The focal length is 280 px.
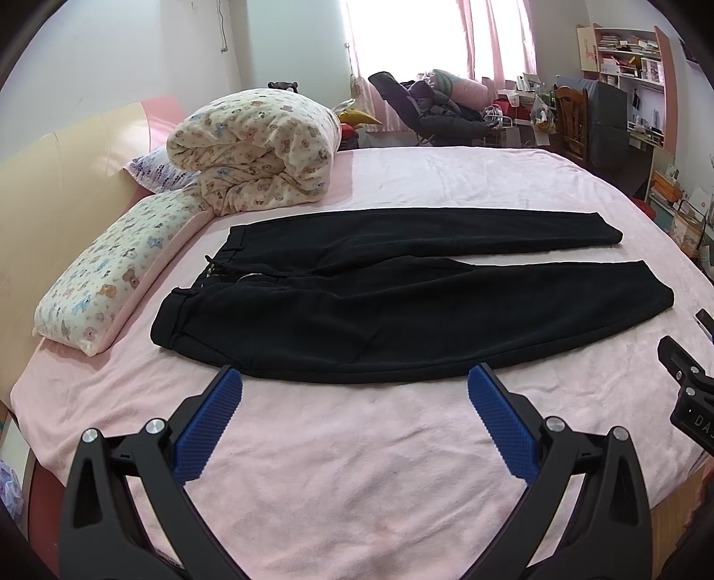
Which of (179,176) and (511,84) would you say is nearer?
(179,176)

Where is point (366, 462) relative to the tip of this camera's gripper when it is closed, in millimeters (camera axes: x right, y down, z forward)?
(10, 123, 89)

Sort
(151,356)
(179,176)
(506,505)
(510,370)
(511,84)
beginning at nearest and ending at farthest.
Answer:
(506,505) < (510,370) < (151,356) < (179,176) < (511,84)

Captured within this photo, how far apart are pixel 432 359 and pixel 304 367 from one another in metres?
0.15

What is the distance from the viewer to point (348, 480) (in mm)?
207

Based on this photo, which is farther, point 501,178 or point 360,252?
point 501,178

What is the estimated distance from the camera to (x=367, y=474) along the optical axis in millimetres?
209

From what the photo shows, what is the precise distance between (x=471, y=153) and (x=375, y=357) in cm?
111.0

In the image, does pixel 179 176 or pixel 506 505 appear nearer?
pixel 506 505

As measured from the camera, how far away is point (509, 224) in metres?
0.52

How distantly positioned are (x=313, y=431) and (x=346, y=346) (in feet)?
0.38

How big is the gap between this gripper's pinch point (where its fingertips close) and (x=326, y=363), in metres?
0.19

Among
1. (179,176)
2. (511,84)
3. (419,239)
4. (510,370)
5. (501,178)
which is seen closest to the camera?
(510,370)

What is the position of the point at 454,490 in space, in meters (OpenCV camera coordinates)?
(0.086, 0.174, 0.183)

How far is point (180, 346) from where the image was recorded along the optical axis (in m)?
0.34

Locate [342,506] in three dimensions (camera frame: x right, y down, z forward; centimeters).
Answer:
(-1.2, 18.9, 18.7)

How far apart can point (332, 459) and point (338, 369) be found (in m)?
0.10

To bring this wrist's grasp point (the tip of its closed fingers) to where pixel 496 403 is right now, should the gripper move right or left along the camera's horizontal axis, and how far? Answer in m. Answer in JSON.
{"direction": "right", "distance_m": 0.050}

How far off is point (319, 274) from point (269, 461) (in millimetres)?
311

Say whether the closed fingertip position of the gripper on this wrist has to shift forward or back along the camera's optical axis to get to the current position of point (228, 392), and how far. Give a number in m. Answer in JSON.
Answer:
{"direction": "back", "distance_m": 0.032}

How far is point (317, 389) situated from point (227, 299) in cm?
19.2

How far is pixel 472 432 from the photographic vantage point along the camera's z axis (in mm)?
228

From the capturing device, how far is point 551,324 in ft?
1.01

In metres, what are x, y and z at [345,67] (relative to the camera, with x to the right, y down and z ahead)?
(-0.091, -1.943, 1.776)

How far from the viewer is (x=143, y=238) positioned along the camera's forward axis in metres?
0.50

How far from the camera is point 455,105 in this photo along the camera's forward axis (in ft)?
4.54

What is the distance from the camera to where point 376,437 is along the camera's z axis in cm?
23.8
